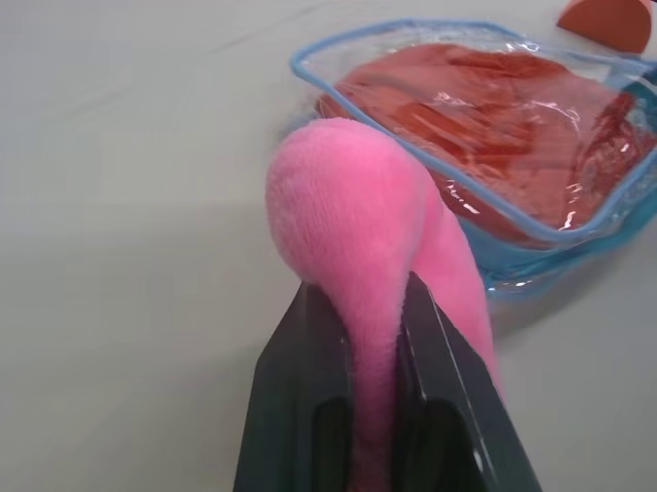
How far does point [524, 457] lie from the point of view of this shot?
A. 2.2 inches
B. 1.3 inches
A
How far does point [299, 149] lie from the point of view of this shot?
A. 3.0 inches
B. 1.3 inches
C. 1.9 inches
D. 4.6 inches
A
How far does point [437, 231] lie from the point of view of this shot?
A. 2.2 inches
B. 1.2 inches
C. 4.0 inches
C
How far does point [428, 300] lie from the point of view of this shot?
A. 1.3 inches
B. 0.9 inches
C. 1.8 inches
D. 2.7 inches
D
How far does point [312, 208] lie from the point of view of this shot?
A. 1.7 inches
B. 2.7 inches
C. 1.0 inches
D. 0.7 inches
B
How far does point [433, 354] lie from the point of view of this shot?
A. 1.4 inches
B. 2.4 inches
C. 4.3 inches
B
